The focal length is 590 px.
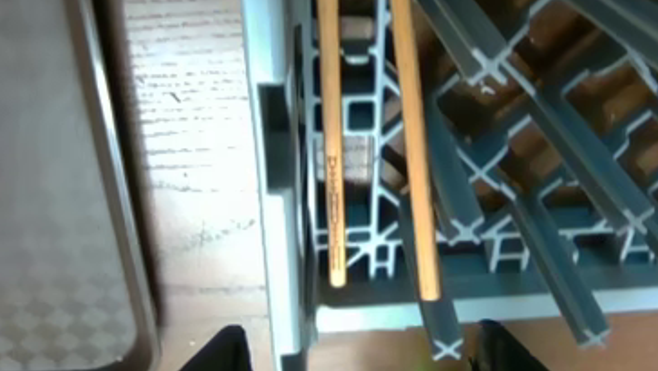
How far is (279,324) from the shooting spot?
0.594 feet

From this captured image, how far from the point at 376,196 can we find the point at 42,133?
14.5 centimetres

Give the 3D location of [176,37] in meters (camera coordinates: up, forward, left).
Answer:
(0.058, 0.230, 0.060)

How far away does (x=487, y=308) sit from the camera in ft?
0.94

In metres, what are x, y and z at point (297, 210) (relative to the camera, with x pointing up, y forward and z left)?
(-0.007, 0.161, 0.008)

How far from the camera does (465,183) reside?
7.25 inches

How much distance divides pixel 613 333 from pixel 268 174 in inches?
11.51

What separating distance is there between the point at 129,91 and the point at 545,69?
17.4cm

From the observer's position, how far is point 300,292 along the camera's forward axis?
7.17 inches

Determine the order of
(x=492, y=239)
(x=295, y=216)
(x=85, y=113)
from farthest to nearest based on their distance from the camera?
1. (x=492, y=239)
2. (x=85, y=113)
3. (x=295, y=216)

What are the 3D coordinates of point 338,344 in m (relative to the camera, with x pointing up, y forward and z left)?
(-0.091, 0.340, -0.006)

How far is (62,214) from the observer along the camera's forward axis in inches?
10.74

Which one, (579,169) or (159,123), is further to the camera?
(159,123)

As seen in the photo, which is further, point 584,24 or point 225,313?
point 225,313

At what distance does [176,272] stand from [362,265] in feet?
0.31

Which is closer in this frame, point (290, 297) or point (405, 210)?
point (290, 297)

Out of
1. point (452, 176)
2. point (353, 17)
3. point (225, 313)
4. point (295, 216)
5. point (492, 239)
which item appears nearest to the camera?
point (295, 216)

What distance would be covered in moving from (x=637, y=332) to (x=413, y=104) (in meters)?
0.27

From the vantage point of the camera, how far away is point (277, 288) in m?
0.17

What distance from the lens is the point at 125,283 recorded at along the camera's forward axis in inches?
11.78

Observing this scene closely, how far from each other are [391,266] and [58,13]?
0.18 meters

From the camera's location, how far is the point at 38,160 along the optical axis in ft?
0.84

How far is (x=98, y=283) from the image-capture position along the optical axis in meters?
0.30
